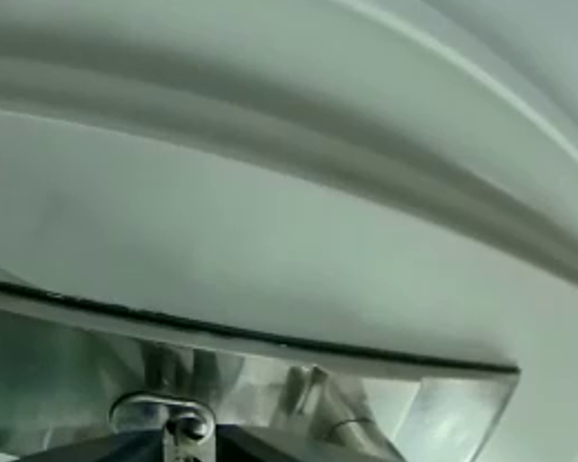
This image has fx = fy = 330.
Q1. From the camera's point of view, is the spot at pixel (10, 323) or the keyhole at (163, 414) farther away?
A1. keyhole at (163, 414)

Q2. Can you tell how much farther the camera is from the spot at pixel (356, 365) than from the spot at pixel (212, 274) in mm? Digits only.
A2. 21

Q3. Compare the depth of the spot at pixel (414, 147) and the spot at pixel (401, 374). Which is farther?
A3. spot at pixel (414, 147)

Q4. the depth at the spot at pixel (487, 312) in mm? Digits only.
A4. 160

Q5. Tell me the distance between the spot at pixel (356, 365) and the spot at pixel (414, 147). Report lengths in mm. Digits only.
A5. 102

